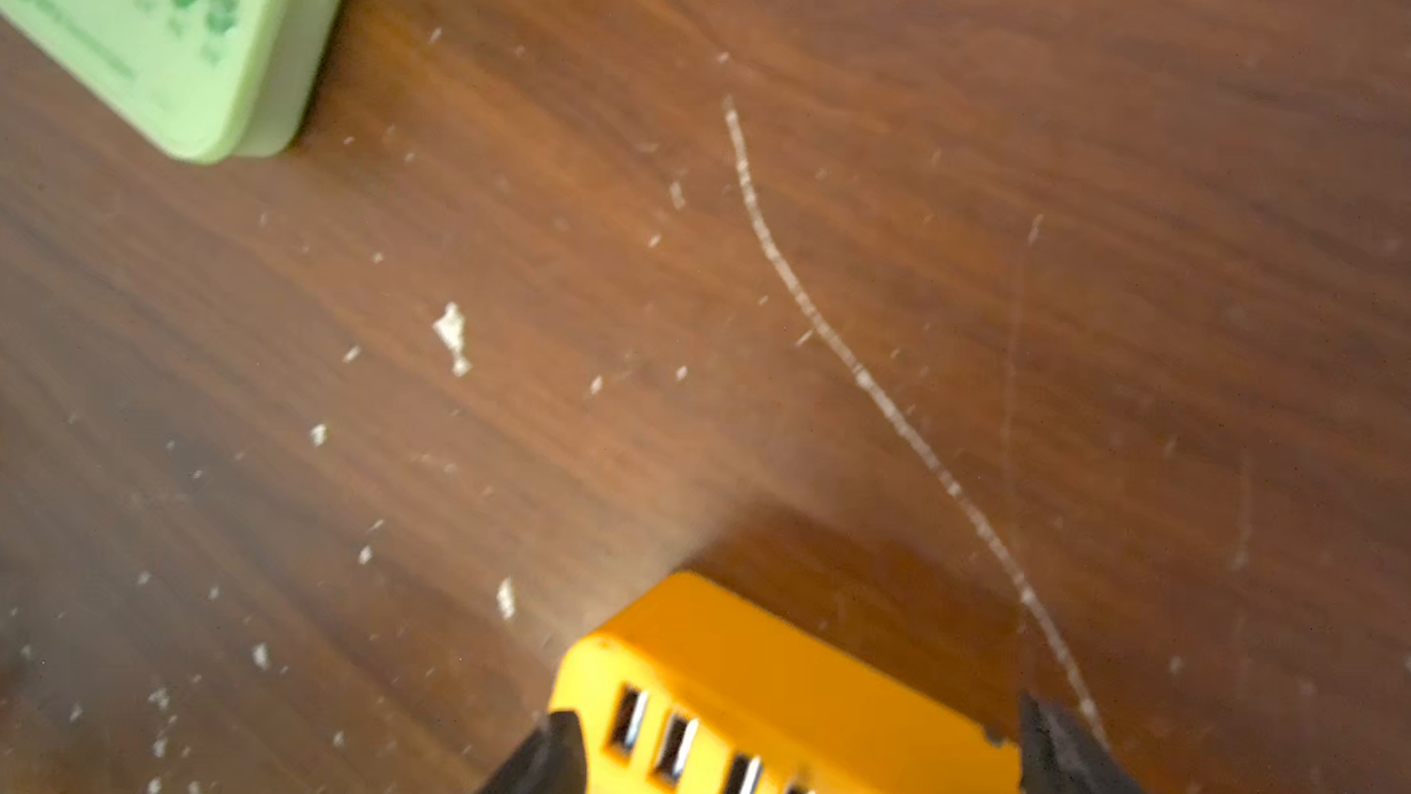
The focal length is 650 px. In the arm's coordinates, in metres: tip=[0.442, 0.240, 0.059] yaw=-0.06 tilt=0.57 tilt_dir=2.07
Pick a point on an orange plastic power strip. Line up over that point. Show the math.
Orange plastic power strip: pixel (837, 693)
Where the gripper would land: (810, 718)
Gap right in the picture ≈ 0.002 m
Gap up in the picture ≈ -0.001 m
Picture right, in the arm's axes = (cos(yaw), sin(yaw)) = (cos(-0.06), sin(-0.06)) = (0.998, -0.060)
Picture up, in the arm's axes = (-sin(yaw), cos(yaw)) = (0.060, 0.998)
Move = gap right × picture right + gap up × picture up = 0.002 × (0.998, -0.060) + (-0.001) × (0.060, 0.998) = (0.002, -0.001) m
Goal = tip + move = (0.442, 0.240) + (0.002, -0.001) = (0.444, 0.239) m
Distance to move = √(0.002² + (-0.001)²) = 0.002 m
Already lined up (within 0.02 m)? 0.002 < 0.02, so yes
